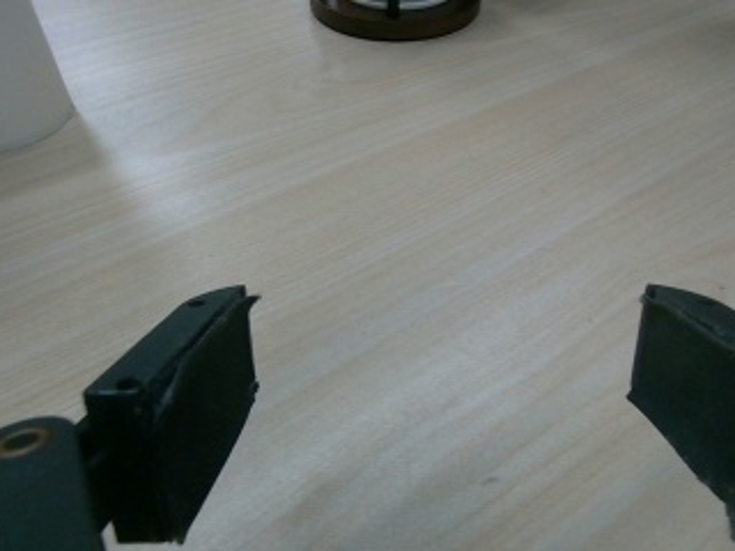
The estimated depth of point column 460, row 65 from the camera is 27.5 centimetres.
The distance from the camera to point column 187, row 148 is 23.8 centimetres.
In camera coordinates, point column 600, row 272 has a depth of 17.0 centimetres.
Between point column 31, row 81 and point column 235, row 47, the greater distance from the camera belongs to point column 235, row 47.
